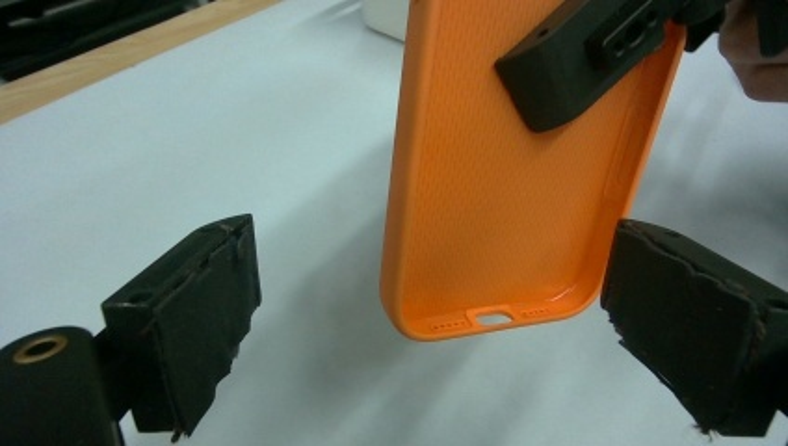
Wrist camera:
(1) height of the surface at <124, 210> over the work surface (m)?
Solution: Its height is 0.000 m.
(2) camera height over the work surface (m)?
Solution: The camera is at 0.197 m.
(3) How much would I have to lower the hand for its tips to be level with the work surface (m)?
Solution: I'd estimate 0.103 m.
